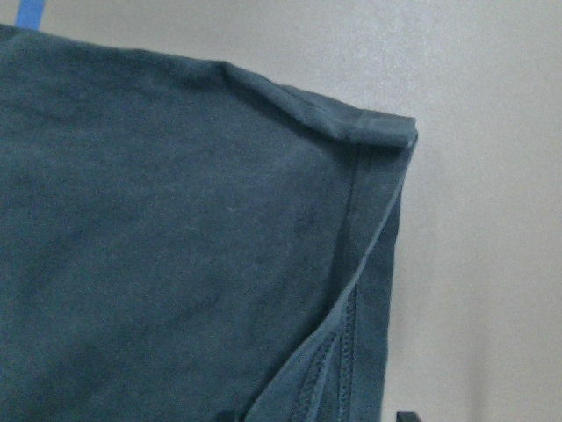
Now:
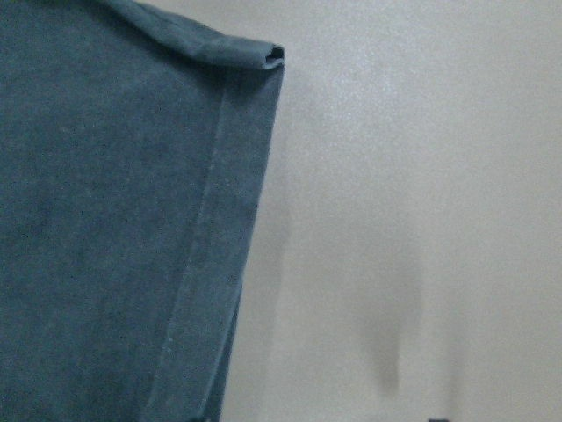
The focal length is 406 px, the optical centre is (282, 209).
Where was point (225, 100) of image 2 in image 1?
[361, 172]
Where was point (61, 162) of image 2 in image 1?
[229, 240]
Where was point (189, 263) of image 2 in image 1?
[341, 326]
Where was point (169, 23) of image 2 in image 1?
[313, 105]
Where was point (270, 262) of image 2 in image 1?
[402, 318]
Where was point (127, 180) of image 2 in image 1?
[286, 253]
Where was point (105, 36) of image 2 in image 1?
[251, 117]
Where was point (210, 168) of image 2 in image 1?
[352, 236]
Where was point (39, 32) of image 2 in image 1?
[193, 116]
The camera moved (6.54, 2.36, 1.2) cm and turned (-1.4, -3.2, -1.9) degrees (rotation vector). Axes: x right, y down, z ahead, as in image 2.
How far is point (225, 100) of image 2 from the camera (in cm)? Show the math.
Match in image 1: (361, 172)
Lens distortion: small
With the camera's turn undone = (361, 172) rotated by (1.4, 3.2, 1.9) degrees = (386, 165)
Disparity in x = 386 - 225 = 161 px
Pixels from centre = 386 - 282 = 104 px
Depth = (focal length × move right - pixels from centre × move ahead) / disparity = (406 × 6.54 - 104 × 1.2) / 161 = (2655.24 - 124.8) / 161 = 2530.44 / 161 = 15.7 cm
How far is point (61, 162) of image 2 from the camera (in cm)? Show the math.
Match in image 1: (229, 240)
Lens distortion: small
With the camera's turn undone = (229, 240) rotated by (1.4, 3.2, 1.9) degrees = (251, 229)
Disparity in x = 251 - 61 = 190 px
Pixels from centre = 251 - 282 = -31 px
Depth = (focal length × move right - pixels from centre × move ahead) / disparity = (406 × 6.54 - (-31) × 1.2) / 190 = (2655.24 - (-37.2)) / 190 = 2692.44 / 190 = 14.2 cm
